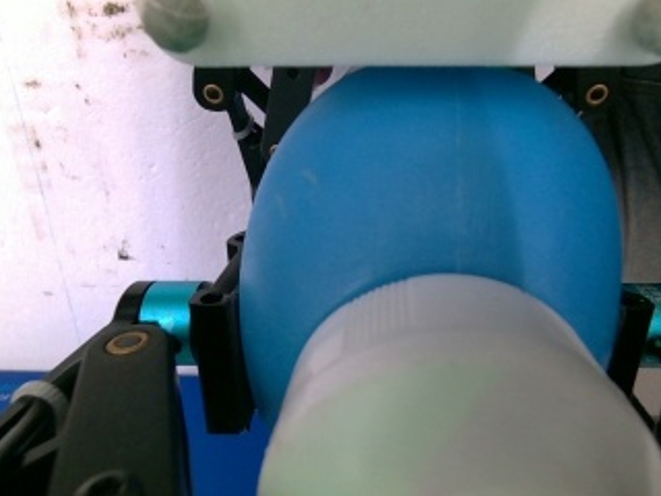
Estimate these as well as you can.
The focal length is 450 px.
depth offset the blue shoulders at (428, 207) relative to the white cap at (459, 404):
1 inch
measured depth of the spot at (308, 255):
3 inches
the spot at (91, 416) distance from lens:
3 inches
the spot at (166, 168) camera distance:
10 inches
nearer to lens (the spot at (253, 46) / the spot at (637, 108)):
the spot at (253, 46)
nearest pick (the spot at (573, 282), the spot at (65, 275)):
the spot at (573, 282)
